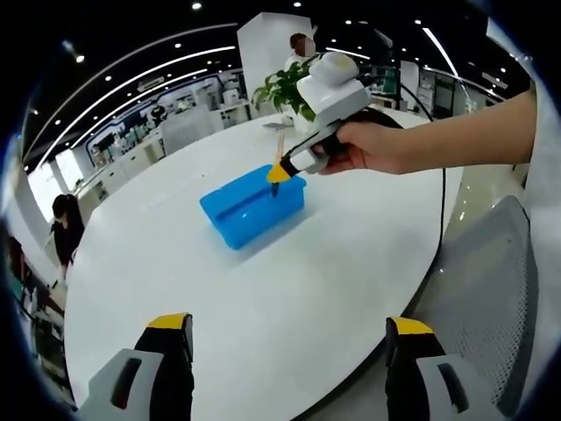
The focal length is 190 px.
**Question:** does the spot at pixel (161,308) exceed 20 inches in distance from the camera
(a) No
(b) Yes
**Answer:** (a) No

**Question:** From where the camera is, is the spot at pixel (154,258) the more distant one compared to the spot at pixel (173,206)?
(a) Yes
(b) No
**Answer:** (b) No

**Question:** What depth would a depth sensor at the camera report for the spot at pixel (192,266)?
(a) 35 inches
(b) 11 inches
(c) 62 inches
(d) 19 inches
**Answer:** (b) 11 inches

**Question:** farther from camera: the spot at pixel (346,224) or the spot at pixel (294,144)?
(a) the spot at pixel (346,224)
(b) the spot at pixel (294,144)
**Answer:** (b) the spot at pixel (294,144)

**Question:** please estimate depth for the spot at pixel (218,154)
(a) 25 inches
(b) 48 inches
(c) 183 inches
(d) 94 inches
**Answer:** (a) 25 inches

